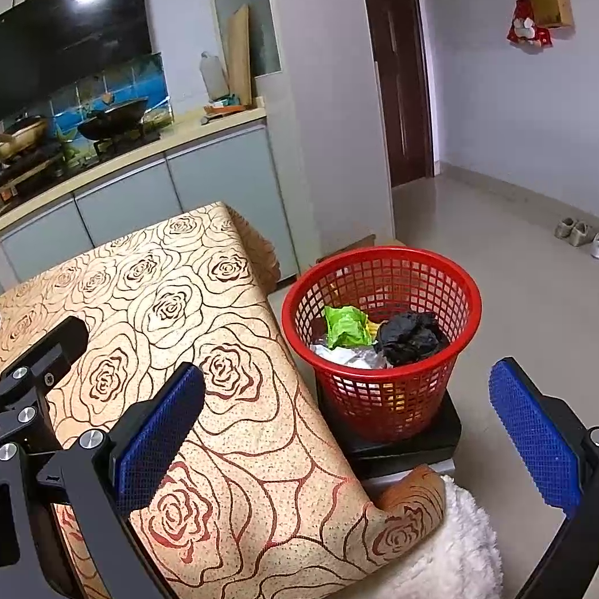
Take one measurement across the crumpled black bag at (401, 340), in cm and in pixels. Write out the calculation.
Actual size ≈ 6.8 cm
Edge pixels: (381, 351), (438, 321)
Size in the image = sqrt((438 - 381)^2 + (351 - 321)^2) = 64 px
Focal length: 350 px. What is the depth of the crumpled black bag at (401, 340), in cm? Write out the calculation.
Depth = focal length * actual size / size in the image = 350 * 6.8 / 64 = 37.2 cm
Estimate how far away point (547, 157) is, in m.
1.707
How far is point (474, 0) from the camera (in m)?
1.554
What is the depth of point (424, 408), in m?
0.365
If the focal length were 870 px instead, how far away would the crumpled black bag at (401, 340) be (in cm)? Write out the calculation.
Depth = focal length * actual size / size in the image = 870 * 6.8 / 64 = 92.4 cm
